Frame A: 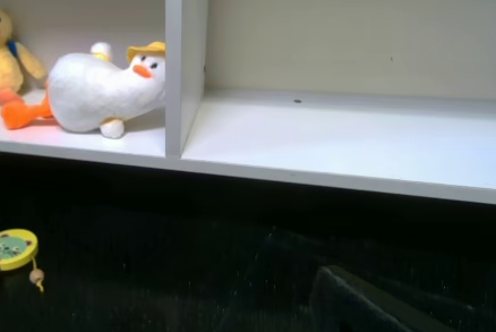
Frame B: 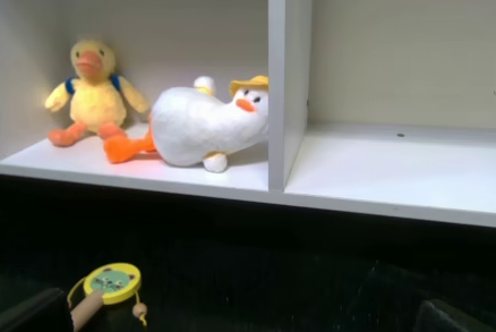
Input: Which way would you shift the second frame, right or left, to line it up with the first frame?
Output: Left.
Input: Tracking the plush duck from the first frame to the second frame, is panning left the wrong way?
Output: Yes.
